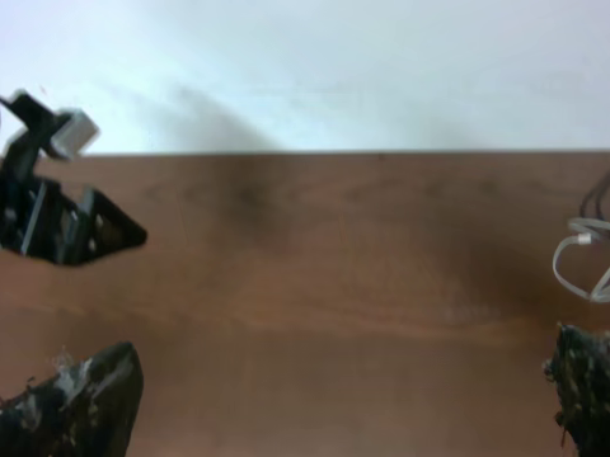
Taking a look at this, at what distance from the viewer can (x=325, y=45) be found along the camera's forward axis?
0.610 metres

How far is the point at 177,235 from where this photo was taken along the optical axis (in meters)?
0.743

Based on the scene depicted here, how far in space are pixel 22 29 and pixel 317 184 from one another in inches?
21.29

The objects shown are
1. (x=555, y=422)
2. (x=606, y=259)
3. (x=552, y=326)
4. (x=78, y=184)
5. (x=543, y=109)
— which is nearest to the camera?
(x=555, y=422)

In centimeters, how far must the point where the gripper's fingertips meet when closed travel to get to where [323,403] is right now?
48.2

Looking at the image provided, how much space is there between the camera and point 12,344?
0.683 meters

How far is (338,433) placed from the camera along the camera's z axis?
51.1 centimetres

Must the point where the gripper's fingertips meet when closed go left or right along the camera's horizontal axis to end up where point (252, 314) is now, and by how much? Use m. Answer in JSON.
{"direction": "left", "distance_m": 0.085}

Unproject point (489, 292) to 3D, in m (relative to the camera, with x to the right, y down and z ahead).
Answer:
(0.265, 0.092, 0.572)

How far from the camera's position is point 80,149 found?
38.0 cm

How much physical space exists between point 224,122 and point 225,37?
0.175m

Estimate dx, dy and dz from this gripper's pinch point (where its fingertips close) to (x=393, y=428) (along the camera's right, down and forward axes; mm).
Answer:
(103, 213, 407)

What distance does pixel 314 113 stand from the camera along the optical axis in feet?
2.362

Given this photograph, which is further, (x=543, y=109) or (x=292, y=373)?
(x=543, y=109)

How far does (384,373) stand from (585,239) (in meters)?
0.363

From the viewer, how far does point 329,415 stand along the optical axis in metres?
0.526

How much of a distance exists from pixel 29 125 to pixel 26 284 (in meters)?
0.481

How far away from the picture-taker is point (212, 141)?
82.6 cm

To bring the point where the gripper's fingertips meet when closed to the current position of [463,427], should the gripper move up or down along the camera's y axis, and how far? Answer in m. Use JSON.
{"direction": "down", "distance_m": 0.207}

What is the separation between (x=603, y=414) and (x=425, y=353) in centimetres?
50.1

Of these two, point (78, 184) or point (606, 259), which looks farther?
point (78, 184)

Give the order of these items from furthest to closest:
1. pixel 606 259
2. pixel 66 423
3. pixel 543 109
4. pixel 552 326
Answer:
pixel 543 109 → pixel 606 259 → pixel 552 326 → pixel 66 423

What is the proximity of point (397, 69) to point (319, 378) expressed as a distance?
0.466 m

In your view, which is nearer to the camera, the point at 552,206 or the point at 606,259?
the point at 606,259

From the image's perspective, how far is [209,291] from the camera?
2.187ft

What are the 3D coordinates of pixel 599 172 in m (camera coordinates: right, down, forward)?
(0.488, -0.094, 0.645)

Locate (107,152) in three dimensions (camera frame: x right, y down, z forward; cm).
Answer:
(-42.2, -16.3, 91.4)
